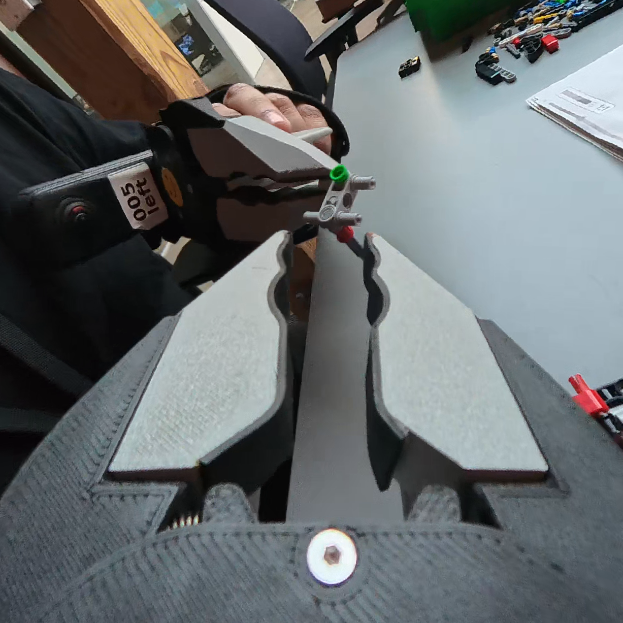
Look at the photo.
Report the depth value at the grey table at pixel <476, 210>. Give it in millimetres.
around 277 millimetres
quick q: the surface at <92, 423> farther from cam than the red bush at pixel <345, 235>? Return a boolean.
false
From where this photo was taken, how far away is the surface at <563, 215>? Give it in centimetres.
around 23.3 centimetres
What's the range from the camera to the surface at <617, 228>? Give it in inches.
around 8.2 inches
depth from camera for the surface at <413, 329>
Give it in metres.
around 0.092 metres
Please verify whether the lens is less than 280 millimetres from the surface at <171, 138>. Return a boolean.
true
